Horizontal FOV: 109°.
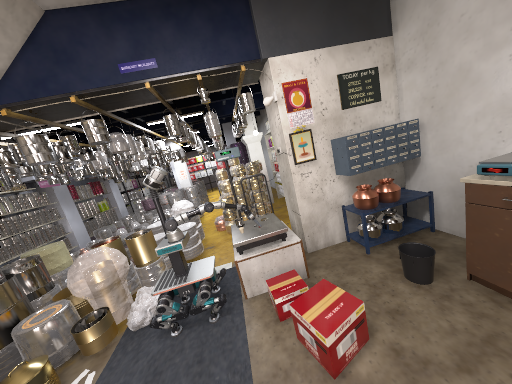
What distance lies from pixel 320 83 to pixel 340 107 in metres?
0.356

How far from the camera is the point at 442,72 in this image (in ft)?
5.712

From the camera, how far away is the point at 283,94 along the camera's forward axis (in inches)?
77.80

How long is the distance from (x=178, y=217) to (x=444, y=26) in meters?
2.955

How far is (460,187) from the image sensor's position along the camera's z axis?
6.041 ft

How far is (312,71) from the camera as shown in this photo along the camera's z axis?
199.3 cm

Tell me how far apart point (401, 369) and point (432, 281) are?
0.837 metres

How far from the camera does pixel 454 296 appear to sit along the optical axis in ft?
4.463

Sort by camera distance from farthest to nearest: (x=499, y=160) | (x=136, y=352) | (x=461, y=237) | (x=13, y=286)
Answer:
(x=461, y=237) > (x=13, y=286) > (x=136, y=352) > (x=499, y=160)

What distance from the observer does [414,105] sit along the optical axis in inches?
80.88

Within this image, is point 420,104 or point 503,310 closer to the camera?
point 503,310

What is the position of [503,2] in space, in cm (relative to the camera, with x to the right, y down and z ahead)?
(177.8, -136.1, 130.9)

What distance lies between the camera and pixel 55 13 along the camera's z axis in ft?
5.297

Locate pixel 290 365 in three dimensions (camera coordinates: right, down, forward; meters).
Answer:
(0.224, 1.125, 1.182)

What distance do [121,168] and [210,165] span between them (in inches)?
236.46

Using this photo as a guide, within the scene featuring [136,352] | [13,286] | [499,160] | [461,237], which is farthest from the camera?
[461,237]

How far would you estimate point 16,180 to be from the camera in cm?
265.2

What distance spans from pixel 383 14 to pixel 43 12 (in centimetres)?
332.8

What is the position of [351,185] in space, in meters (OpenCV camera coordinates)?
(1.198, -0.082, 2.286)

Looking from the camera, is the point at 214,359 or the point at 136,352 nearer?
the point at 214,359

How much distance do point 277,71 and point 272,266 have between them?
2.026m

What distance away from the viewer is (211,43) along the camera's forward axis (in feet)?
6.076

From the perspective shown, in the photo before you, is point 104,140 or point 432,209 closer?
point 104,140
